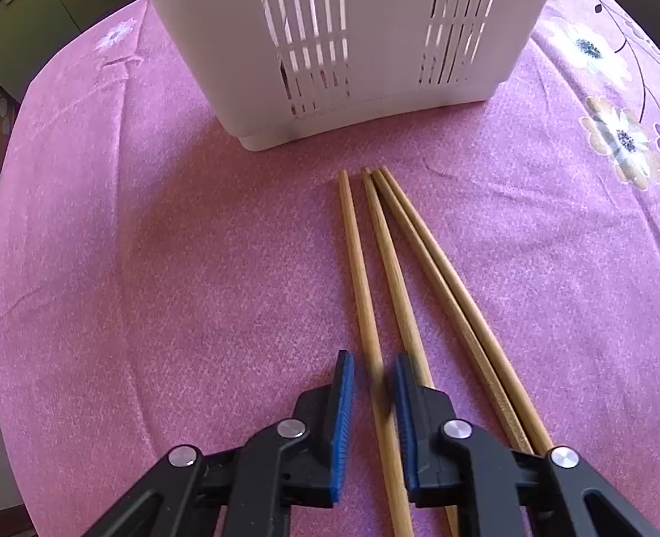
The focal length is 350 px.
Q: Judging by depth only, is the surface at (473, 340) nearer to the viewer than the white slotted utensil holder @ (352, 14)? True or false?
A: False.
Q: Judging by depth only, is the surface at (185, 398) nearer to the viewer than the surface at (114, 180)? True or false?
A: True.
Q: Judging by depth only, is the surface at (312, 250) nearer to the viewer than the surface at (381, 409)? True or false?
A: False.
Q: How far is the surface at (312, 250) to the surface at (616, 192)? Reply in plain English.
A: Approximately 15.7 centimeters.
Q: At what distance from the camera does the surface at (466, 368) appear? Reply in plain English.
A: Around 12.3 centimeters.
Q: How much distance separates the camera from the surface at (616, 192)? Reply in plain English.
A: Looks like 13.3 centimeters.
